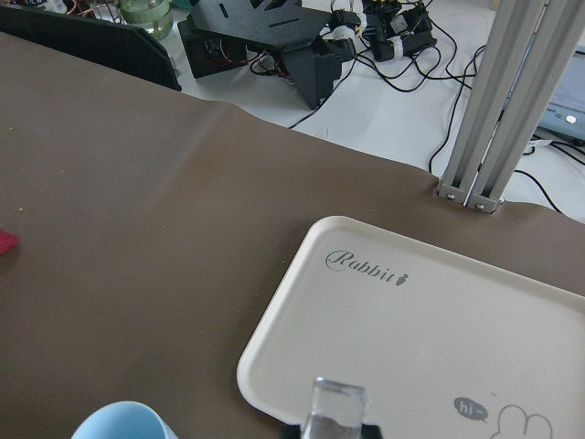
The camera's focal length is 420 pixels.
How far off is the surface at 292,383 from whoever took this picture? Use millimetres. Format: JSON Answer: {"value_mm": 393}
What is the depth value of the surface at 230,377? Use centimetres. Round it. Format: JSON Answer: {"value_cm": 40}
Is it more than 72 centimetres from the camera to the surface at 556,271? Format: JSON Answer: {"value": false}
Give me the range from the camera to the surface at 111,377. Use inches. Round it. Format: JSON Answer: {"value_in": 16}
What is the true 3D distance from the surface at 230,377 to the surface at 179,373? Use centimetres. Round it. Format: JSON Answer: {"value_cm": 5}
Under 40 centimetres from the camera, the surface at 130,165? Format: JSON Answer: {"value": false}
